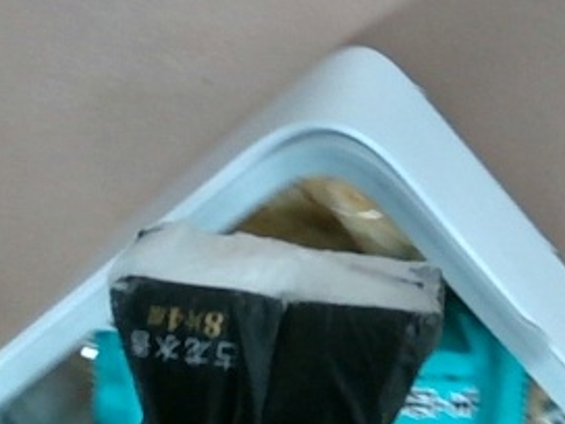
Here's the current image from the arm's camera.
<question>what is distance of the spot at pixel <102, 73> to the camera</question>
<answer>30.4 centimetres</answer>
<question>the spot at pixel <19, 100> further than 50 centimetres from cam
Yes or no?</question>
<answer>No</answer>
<question>Q: distance between the spot at pixel <289, 44> and the spot at pixel <366, 416>?</question>
<answer>19.6 centimetres</answer>
<question>Find the distance between the spot at pixel <190, 339> and the camera.</question>
<answer>11.5 centimetres</answer>
<question>How far do you reckon the spot at pixel <190, 339> is from the spot at pixel <561, 5>?</question>
<answer>20.9 centimetres</answer>
<question>What is the depth value of the spot at pixel <289, 44>?</question>
<answer>28.9 centimetres</answer>
<question>Does the spot at pixel <366, 416> or the spot at pixel <561, 5> sit farther from the camera?</question>
<answer>The spot at pixel <561, 5></answer>
<question>Give me the depth of the spot at pixel <561, 129>.</question>
<answer>28.6 centimetres</answer>
